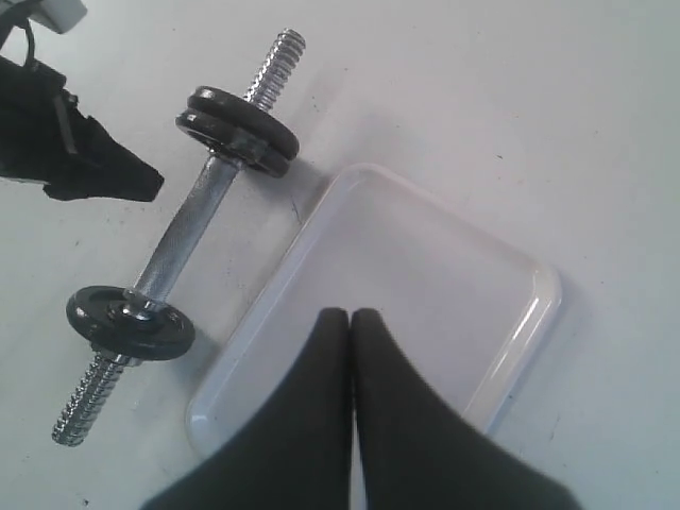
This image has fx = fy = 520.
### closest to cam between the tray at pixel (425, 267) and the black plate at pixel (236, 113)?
The black plate.

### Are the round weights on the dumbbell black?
Yes, the round weights are black.

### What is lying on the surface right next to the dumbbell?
A pale, empty tray

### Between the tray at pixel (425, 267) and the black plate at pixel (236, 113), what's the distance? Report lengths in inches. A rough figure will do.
About 8 inches.

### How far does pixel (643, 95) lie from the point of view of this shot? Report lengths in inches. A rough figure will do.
About 17 inches.

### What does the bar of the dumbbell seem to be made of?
Shiny metal

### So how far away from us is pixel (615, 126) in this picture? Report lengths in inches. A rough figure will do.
About 17 inches.

